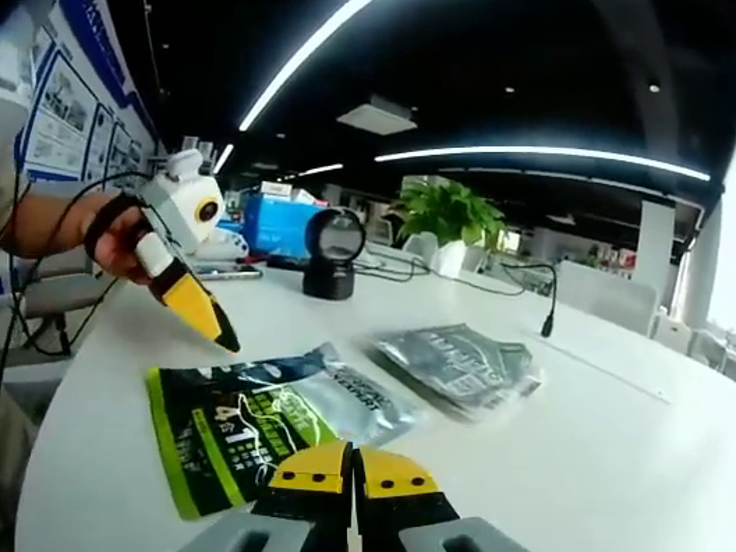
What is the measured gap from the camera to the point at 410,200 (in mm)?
909

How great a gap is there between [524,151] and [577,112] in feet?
3.994

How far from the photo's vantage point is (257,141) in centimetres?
554.0

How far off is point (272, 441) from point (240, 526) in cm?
9.7

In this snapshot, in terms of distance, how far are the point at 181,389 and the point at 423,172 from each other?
19.015ft

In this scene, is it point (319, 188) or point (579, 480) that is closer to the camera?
point (579, 480)

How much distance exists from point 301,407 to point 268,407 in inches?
0.84

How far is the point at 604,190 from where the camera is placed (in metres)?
3.718

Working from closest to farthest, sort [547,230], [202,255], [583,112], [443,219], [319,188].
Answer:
[202,255], [443,219], [583,112], [547,230], [319,188]

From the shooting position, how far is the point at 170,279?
17.5 centimetres

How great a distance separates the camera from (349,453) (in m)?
0.091

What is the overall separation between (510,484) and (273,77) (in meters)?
4.040

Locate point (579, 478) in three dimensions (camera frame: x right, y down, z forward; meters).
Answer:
(0.136, 0.125, 0.117)

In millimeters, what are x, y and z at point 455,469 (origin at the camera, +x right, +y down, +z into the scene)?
(50, 107, 135)

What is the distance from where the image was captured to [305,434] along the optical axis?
0.146 metres

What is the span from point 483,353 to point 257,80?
4.452 meters

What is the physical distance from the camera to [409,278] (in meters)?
0.756

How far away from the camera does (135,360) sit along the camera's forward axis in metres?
0.174

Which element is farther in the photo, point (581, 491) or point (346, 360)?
point (346, 360)

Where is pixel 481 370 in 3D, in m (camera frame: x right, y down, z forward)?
(0.104, 0.084, 0.246)

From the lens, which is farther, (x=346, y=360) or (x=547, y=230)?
(x=547, y=230)

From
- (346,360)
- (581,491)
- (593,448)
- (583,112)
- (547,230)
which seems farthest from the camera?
(547,230)

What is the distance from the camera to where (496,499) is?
110 mm
